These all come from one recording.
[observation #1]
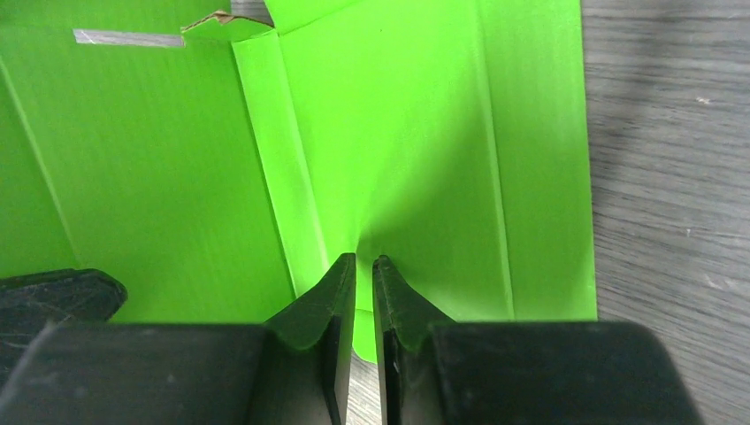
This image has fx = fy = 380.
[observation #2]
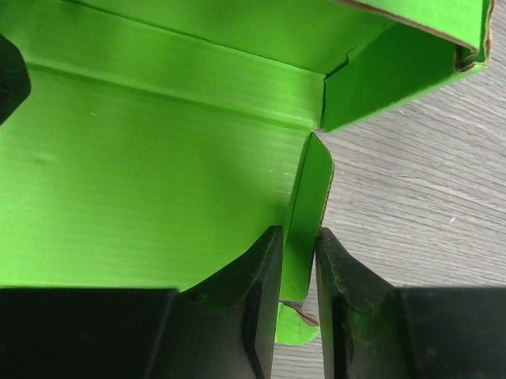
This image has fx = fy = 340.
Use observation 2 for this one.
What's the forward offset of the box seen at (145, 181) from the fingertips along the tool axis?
5 millimeters
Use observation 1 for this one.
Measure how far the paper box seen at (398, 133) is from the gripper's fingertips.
53 millimeters
